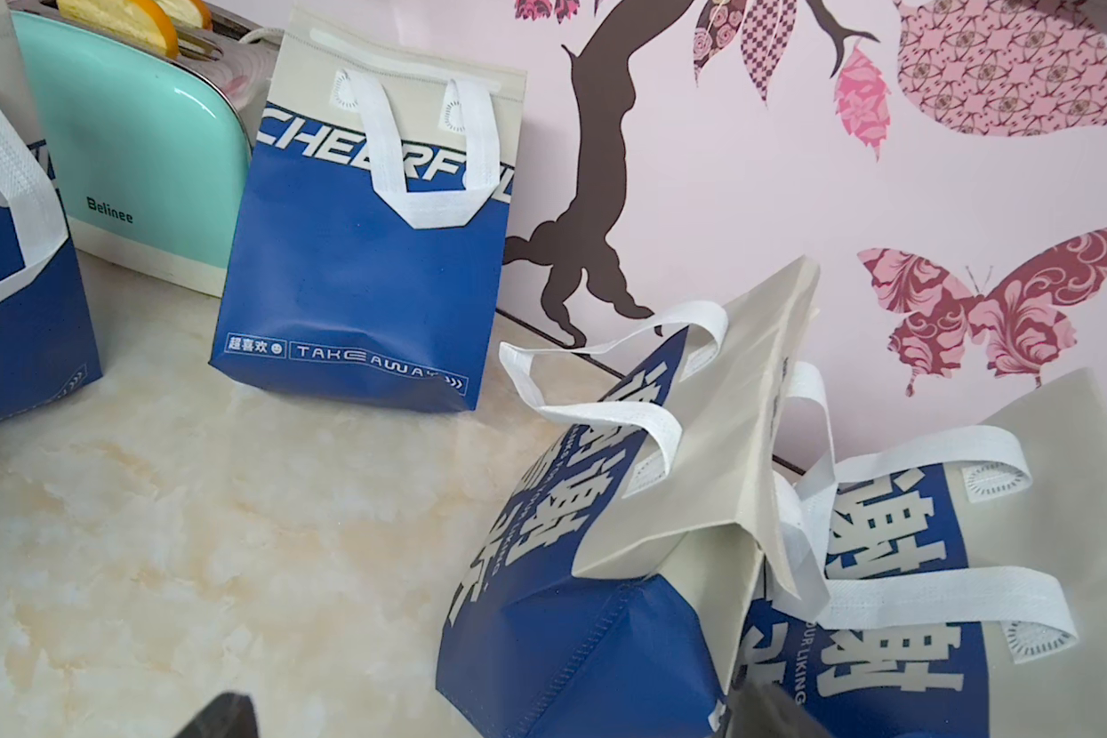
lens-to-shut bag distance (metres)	0.435
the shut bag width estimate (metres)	0.191
